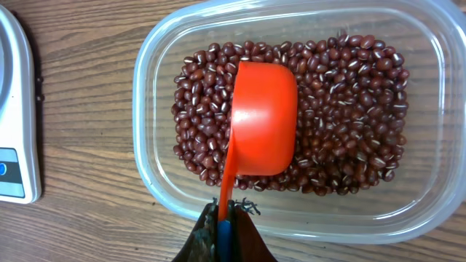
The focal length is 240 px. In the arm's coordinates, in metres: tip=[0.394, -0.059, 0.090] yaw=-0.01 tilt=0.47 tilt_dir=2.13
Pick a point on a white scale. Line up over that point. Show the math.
White scale: pixel (20, 180)
Where the gripper would land: (255, 181)
Error right in the picture ≈ -0.254 m
Error up in the picture ≈ -0.025 m
Picture right, in the arm's axes = (cos(yaw), sin(yaw)) = (cos(-0.01), sin(-0.01)) = (1.000, -0.010)
Picture up, in the arm's axes = (-sin(yaw), cos(yaw)) = (0.010, 1.000)
Move = error right × picture right + error up × picture up = -0.254 × (1.000, -0.010) + (-0.025) × (0.010, 1.000) = (-0.254, -0.022) m
New position = tip + move = (0.394, -0.059) + (-0.254, -0.022) = (0.140, -0.081) m
Distance to move = √((-0.254)² + (-0.022)²) = 0.255 m
Lined up before the move (within 0.02 m)? 0.255 ≥ 0.02, so no
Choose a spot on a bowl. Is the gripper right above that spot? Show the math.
Bowl: pixel (390, 213)
Where the gripper would land: (255, 181)
Error right in the picture ≈ 0.089 m
Error up in the picture ≈ -0.026 m
Picture right, in the arm's axes = (cos(yaw), sin(yaw)) = (cos(-0.01), sin(-0.01)) = (1.000, -0.010)
Picture up, in the arm's axes = (-sin(yaw), cos(yaw)) = (0.010, 1.000)
Move = error right × picture right + error up × picture up = 0.089 × (1.000, -0.010) + (-0.026) × (0.010, 1.000) = (0.089, -0.027) m
New position = tip + move = (0.394, -0.059) + (0.089, -0.027) = (0.483, -0.086) m
Distance to move = √(0.089² + (-0.027)²) = 0.093 m
Lined up (within 0.02 m)? 0.093 ≥ 0.02, so no
